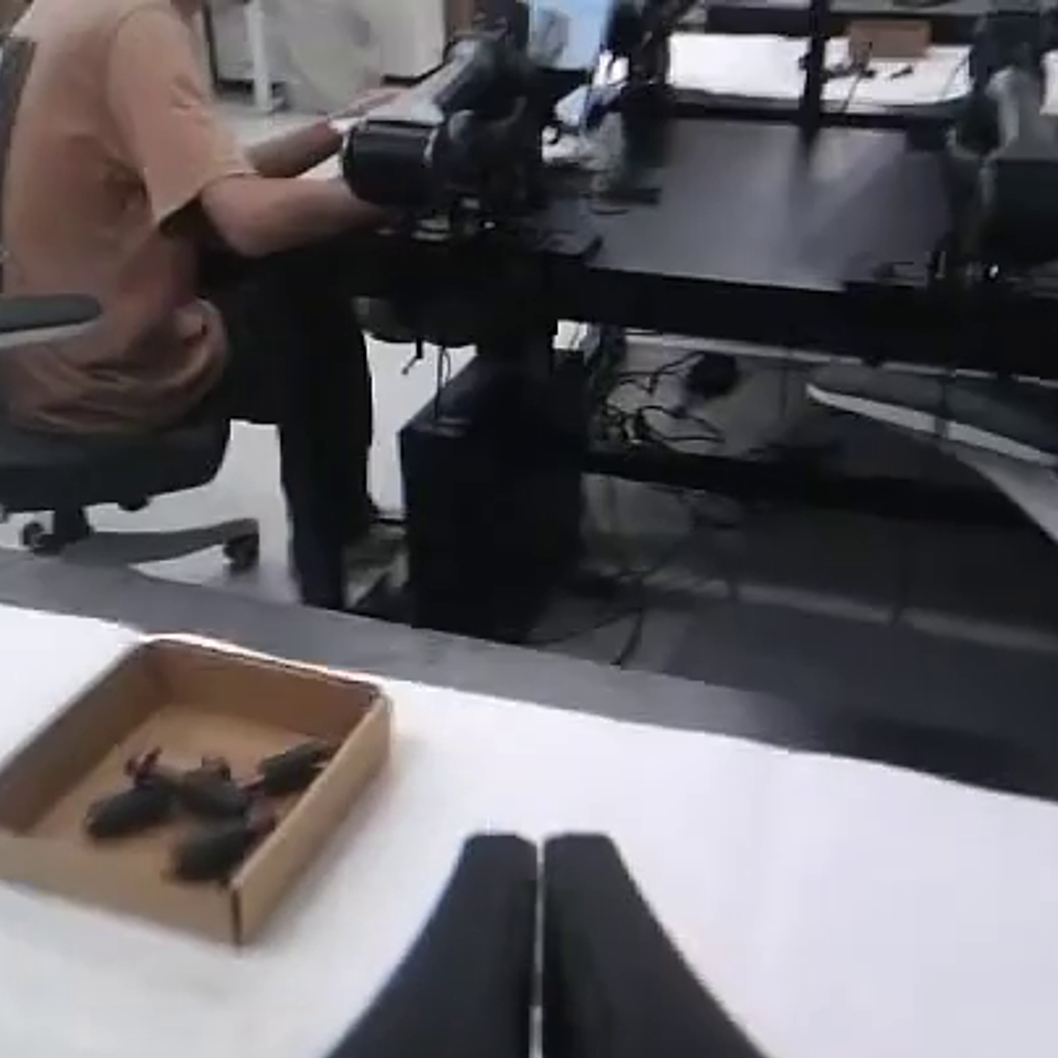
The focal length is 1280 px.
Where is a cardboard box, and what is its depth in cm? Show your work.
Position in the image: (189, 700)
Edges: (28, 739), (336, 824)
Apparent span = sqrt((336 - 28)**2 + (824 - 739)**2) = 320 px
True span ~ 16.0 cm
Distance = focal length * true span / apparent span = 1280 * 16.0 / 320 = 64.0 cm
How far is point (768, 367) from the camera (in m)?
2.81
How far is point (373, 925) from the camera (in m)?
0.57
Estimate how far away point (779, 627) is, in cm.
132.1
